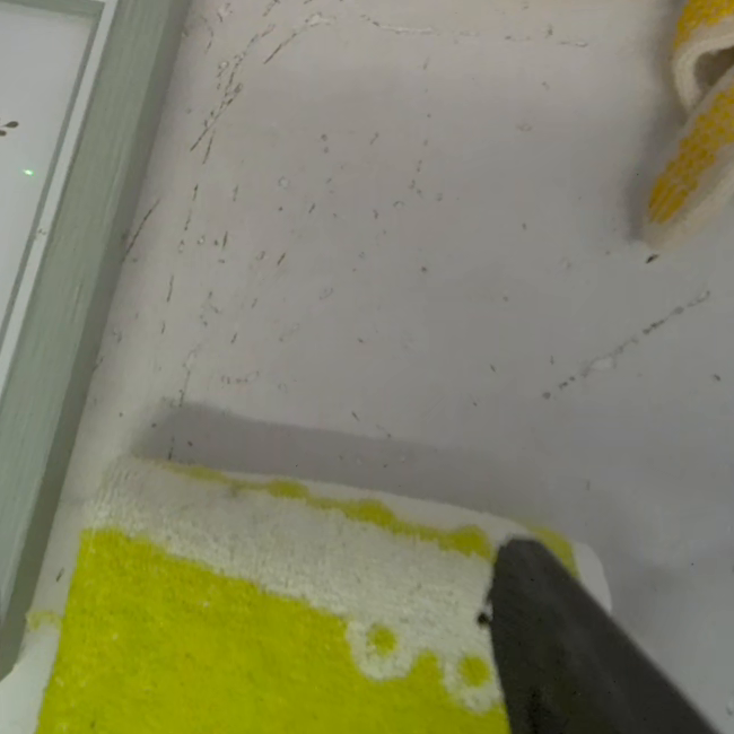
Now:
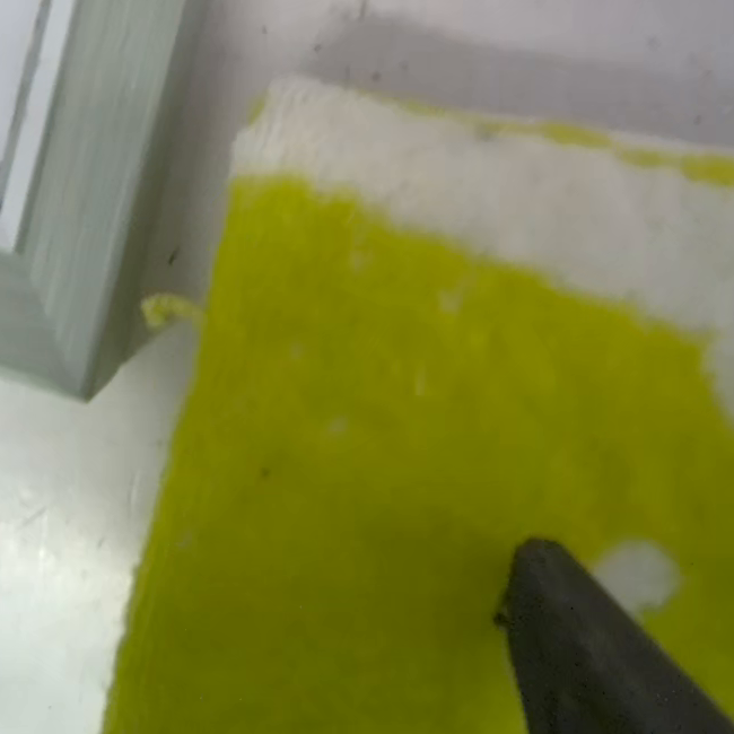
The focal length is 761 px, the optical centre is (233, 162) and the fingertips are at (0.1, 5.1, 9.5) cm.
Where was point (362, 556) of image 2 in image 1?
out of view
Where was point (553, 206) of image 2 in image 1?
[265, 538]
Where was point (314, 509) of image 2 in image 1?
out of view
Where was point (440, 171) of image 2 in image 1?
[200, 519]
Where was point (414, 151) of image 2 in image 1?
[187, 506]
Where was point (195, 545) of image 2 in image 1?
out of view
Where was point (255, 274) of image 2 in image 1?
[91, 595]
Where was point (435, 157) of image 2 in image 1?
[198, 510]
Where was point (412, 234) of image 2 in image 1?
[181, 562]
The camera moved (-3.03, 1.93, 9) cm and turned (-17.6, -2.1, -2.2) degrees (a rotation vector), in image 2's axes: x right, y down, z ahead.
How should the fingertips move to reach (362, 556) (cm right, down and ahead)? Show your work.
Same point in image 1: out of view, so can't triangulate
Depth by eye ≈ 9.9 cm
Right of the camera ≈ 1.7 cm
Down from the camera ≈ 4.8 cm
Offset = (right, down, depth) - fingertips = (1.7, 4.8, 9.9) - (0.1, 5.1, 9.5) = (1.6, -0.3, 0.4) cm
Would closing now pinch that exact spot? yes
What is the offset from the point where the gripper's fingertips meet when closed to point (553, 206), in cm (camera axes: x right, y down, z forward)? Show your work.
Same point in image 1: (265, 538)
Lens distortion: small
With the camera's turn undone = (265, 538) rotated by (17.6, 2.1, 2.2) degrees = (280, 280)
Disparity in x = 280 - 553 = -273 px
Pixels from centre = 280 - 233 = 47 px
Depth = (focal length · move right - pixels from centre · move ahead) / disparity = (761 · (-3.03) - 47 · 9) / (-273) = (-2305.83 - 423) / (-273) = -2728.83 / (-273) = 10.0 cm
Right of the camera = (x - centre x) · depth / focal length = (553 - 233) · 10.0 / 761 = 4.2 cm
Down from the camera = (y - centre y) · depth / focal length = (206 - 162) · 10.0 / 761 = 0.6 cm
Offset = (right, down, depth) - fingertips = (4.2, 0.6, 10.0) - (0.1, 5.1, 9.5) = (4.1, -4.5, 0.5) cm
Would closing now pinch that exact spot? no
